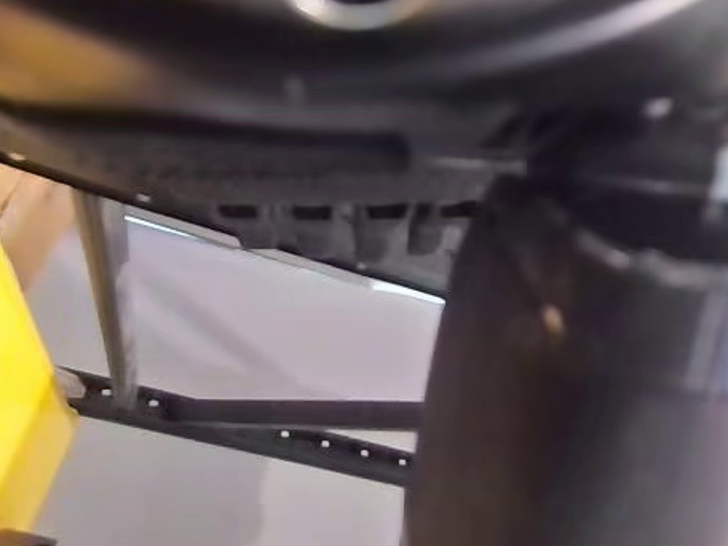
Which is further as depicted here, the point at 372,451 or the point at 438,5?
the point at 372,451

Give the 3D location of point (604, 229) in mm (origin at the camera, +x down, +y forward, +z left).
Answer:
(-4, 44, -21)

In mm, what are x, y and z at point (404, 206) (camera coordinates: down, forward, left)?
(-9, 67, -6)

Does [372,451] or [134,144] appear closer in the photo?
[134,144]

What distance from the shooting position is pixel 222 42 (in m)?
0.043

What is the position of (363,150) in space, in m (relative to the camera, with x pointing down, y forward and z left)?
(-0.013, 0.052, 0.000)

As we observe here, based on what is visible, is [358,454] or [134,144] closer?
[134,144]

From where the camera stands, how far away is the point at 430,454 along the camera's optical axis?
60 mm

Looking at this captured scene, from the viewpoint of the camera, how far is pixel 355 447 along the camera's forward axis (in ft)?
2.114

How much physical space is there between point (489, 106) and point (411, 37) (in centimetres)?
1.0

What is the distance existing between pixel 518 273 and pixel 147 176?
0.043 meters

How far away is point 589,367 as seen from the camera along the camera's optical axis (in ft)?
0.136

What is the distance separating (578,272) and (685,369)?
1.1 centimetres

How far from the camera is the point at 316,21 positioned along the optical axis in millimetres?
43

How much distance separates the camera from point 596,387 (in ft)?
0.135

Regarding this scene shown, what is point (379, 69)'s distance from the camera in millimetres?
45

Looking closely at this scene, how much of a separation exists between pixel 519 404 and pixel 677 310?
16 millimetres

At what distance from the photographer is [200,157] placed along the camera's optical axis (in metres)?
0.053

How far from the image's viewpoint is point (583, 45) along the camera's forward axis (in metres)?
0.044
